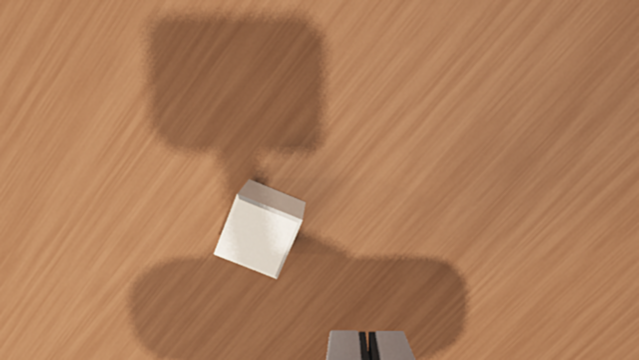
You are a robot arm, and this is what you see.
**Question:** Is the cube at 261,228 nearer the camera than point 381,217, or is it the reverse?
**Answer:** The cube at 261,228

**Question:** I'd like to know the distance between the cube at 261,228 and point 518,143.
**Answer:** Around 3.8 inches

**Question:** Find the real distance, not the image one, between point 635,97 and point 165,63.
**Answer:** Around 6.6 inches

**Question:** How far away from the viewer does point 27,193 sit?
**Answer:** Around 6.2 inches

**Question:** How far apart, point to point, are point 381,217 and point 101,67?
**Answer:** Around 4.6 inches

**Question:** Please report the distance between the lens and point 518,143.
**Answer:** Around 5.9 inches

